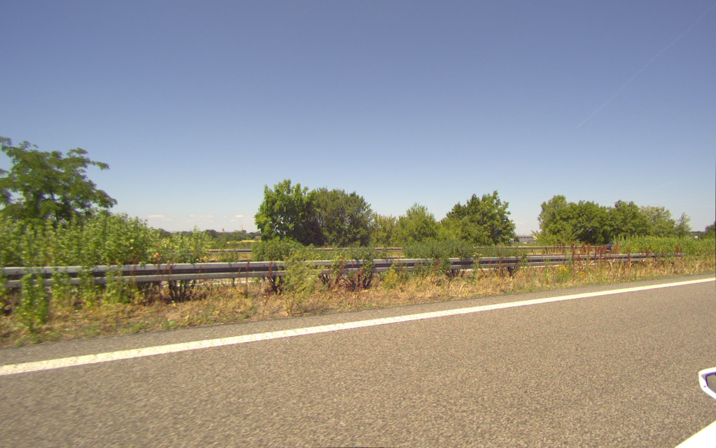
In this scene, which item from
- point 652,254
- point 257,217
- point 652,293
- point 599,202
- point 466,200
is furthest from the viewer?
point 599,202

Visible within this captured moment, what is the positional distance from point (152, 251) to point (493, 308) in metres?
6.33

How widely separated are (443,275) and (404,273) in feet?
3.74

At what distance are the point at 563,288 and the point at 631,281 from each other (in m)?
3.27

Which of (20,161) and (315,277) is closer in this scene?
(315,277)

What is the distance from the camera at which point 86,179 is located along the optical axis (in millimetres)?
25450

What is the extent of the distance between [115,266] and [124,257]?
493mm

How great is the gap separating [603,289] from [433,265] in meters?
4.32

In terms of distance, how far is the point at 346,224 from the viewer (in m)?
35.4

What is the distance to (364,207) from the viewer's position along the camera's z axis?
38.8m

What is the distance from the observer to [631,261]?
15.4m

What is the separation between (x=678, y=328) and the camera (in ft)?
18.8

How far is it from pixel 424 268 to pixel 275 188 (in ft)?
78.7

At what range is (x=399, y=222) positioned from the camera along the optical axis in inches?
1586

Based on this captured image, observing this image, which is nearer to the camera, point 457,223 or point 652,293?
point 652,293

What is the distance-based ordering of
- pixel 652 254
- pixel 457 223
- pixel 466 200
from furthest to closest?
pixel 466 200 > pixel 457 223 > pixel 652 254

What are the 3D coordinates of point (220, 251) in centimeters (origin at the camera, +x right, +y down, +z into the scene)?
(-276, 47, 724)

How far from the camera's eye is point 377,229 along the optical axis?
37950 millimetres

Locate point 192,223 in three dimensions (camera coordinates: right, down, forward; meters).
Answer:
(-3.51, -0.06, 7.68)

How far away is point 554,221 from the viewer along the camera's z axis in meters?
60.2

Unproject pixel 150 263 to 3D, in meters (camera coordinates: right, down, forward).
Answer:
(-3.71, 0.62, 6.47)

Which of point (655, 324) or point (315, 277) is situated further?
point (315, 277)

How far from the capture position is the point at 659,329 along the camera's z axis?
5606 millimetres
